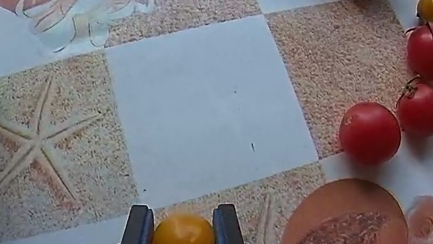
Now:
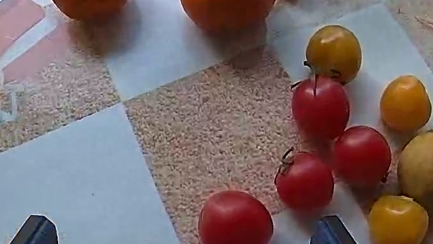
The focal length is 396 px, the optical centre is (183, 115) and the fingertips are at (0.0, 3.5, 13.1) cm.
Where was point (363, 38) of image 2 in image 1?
out of view
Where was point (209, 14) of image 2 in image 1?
out of view
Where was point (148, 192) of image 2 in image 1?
[287, 97]
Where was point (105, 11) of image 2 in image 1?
out of view
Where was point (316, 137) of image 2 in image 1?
[425, 75]
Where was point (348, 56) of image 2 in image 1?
out of view
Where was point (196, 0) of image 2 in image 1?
out of view
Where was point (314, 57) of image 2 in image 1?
[426, 11]
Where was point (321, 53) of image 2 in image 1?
out of view
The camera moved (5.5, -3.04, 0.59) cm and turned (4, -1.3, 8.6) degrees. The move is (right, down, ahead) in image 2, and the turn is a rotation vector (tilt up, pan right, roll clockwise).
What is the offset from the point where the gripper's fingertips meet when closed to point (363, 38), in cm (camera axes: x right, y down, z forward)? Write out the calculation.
In image 1: out of view, so can't triangulate
Depth by eye ≈ 16.2 cm
Right of the camera ≈ 8.1 cm
Down from the camera ≈ -3.4 cm
From the fingertips = (right, down, depth) - fingertips = (8.1, -3.4, 16.2) - (0.0, 3.5, 13.1) = (8.1, -6.9, 3.1) cm
Would closing now pinch that exact spot? no
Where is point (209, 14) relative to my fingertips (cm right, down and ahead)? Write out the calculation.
In image 1: out of view, so can't triangulate
Depth by eye ≈ 14.7 cm
Right of the camera = (x - centre x) · depth / focal length = (209 - 183) · 14.7 / 396 = 1.0 cm
Down from the camera = (y - centre y) · depth / focal length = (14 - 115) · 14.7 / 396 = -3.7 cm
From the fingertips = (right, down, depth) - fingertips = (1.0, -3.7, 14.7) - (0.0, 3.5, 13.1) = (1.0, -7.2, 1.6) cm
Would closing now pinch that exact spot? no
